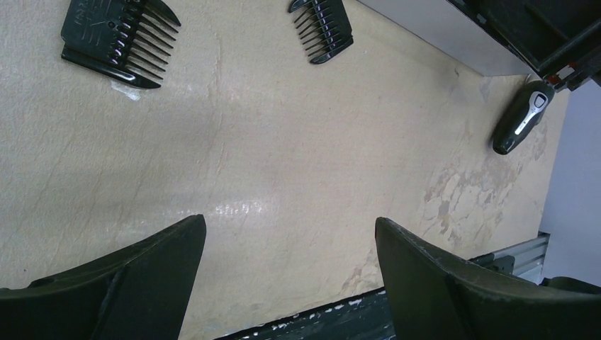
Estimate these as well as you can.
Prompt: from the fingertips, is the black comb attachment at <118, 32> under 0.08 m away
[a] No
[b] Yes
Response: [a]

